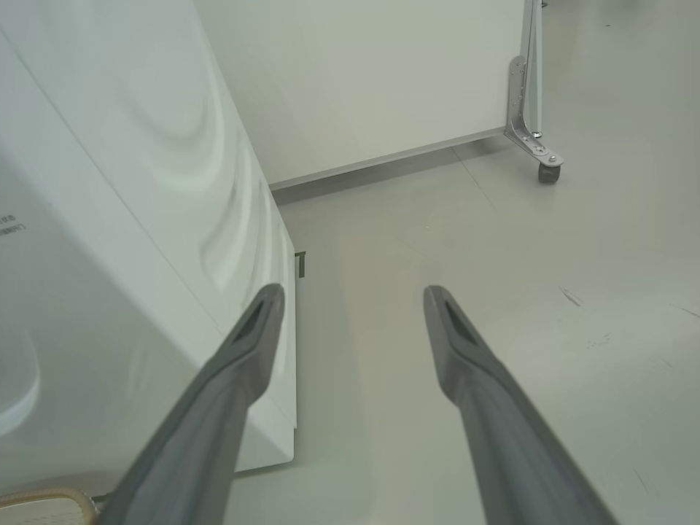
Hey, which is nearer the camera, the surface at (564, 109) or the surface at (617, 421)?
the surface at (617, 421)
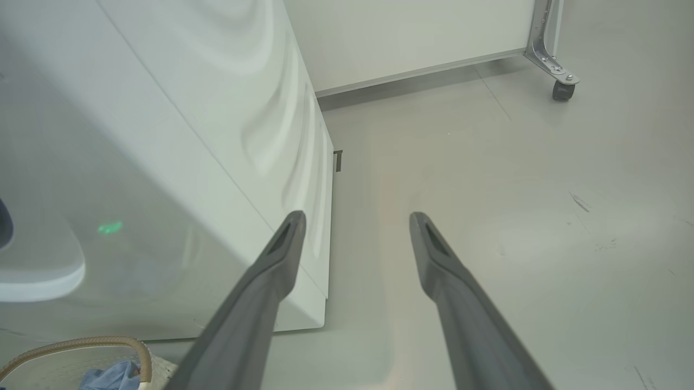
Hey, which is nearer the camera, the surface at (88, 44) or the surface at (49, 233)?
the surface at (88, 44)
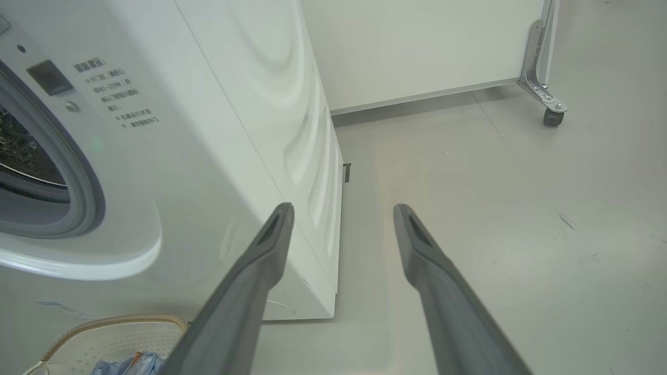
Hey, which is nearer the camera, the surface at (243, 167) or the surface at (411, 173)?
the surface at (243, 167)
